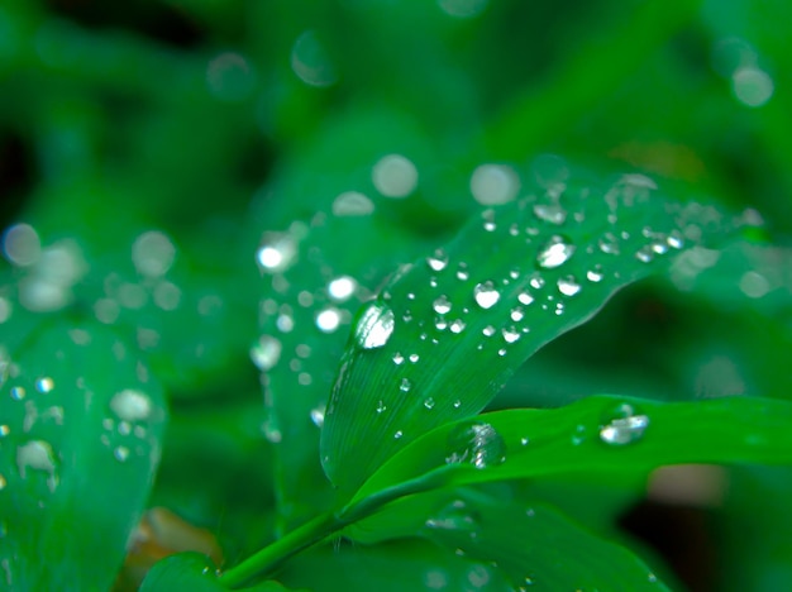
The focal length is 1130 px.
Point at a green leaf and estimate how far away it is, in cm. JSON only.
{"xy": [327, 283], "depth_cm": 11.2}
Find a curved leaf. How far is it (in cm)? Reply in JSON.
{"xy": [492, 313], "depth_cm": 8.6}
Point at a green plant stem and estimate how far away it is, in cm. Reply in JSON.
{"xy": [319, 531], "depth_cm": 8.2}
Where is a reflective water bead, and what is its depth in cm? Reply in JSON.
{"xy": [476, 445], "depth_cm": 7.8}
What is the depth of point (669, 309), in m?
0.16
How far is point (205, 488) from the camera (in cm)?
12.5
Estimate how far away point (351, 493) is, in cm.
8.1
